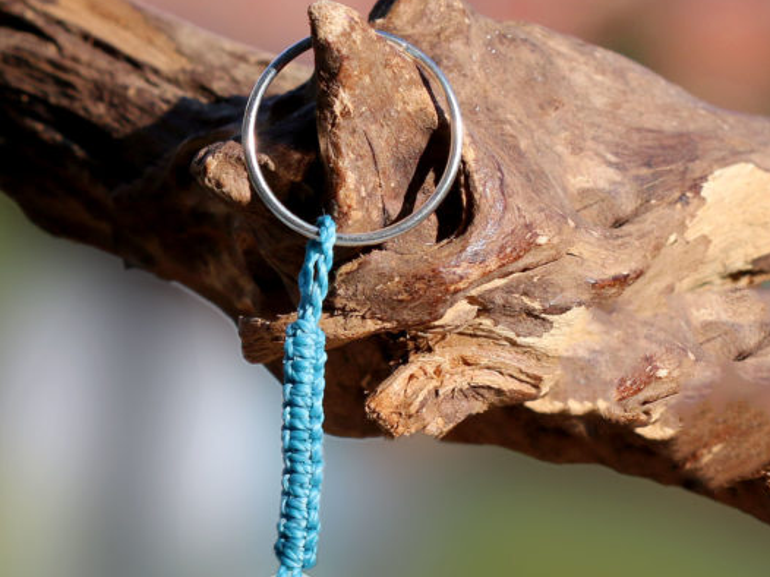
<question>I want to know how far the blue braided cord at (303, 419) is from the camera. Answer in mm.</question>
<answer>219 mm.</answer>
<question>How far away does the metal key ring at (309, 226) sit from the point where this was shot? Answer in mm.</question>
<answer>214 mm.</answer>
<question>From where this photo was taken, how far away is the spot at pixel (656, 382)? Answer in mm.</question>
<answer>255 mm.</answer>
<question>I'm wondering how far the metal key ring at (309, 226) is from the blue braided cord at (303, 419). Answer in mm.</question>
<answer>27 mm.</answer>
